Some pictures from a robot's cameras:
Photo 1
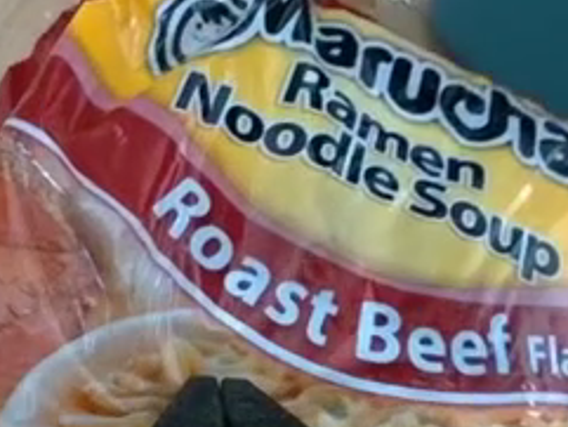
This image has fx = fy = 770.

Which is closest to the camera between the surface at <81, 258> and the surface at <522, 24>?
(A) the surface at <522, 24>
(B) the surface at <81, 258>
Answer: B
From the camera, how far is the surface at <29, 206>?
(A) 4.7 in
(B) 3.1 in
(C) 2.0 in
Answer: A
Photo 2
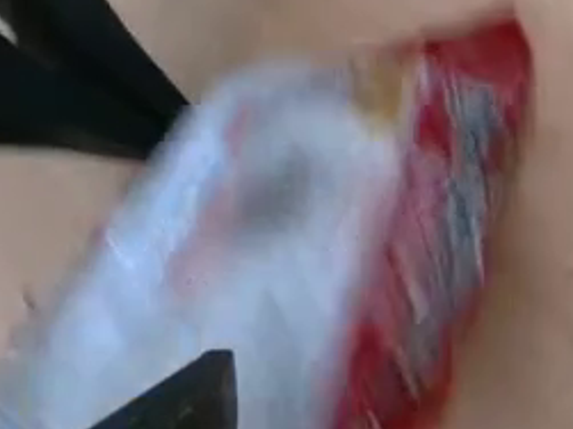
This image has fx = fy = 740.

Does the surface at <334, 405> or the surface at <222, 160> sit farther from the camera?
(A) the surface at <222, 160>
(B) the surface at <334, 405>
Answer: A
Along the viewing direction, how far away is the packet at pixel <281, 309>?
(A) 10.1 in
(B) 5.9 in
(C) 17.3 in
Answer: B
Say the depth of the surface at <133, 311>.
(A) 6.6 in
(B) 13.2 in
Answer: A
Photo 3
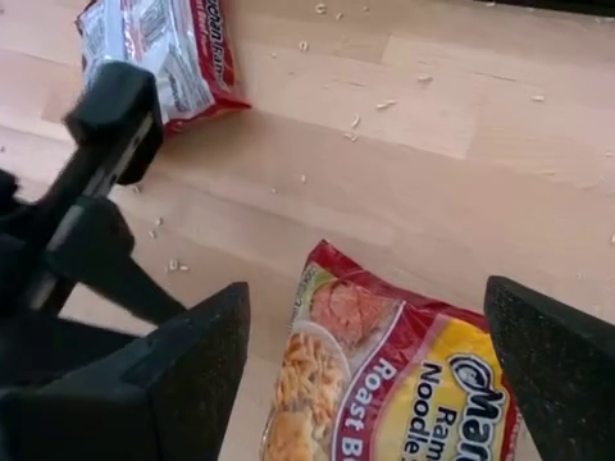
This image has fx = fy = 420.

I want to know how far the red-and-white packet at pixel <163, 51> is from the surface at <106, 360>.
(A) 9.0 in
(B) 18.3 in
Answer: A
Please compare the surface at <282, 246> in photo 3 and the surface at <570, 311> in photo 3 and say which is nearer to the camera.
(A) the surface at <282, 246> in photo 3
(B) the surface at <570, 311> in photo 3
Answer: B
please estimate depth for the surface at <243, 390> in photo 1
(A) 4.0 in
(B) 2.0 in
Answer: A
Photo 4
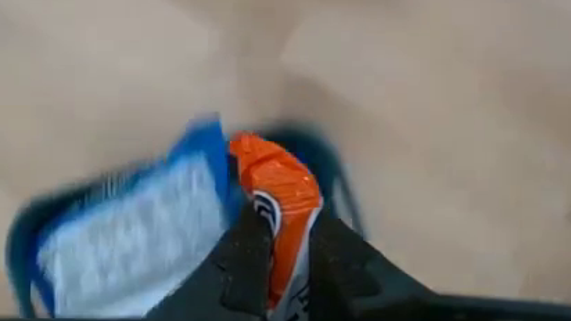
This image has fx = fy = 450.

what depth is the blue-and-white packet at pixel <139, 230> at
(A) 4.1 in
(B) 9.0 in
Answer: B
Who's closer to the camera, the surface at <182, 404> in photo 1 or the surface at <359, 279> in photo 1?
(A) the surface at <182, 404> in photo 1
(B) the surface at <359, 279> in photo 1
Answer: A
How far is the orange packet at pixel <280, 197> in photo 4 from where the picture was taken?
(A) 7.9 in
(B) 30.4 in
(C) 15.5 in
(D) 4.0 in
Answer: D
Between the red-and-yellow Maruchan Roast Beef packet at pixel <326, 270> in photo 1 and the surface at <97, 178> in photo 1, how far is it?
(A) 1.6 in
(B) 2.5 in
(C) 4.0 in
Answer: A
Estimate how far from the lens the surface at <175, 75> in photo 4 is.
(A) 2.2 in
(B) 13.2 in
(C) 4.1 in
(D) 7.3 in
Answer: B
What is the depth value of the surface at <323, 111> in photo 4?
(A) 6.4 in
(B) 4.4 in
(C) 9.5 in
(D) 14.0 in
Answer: D
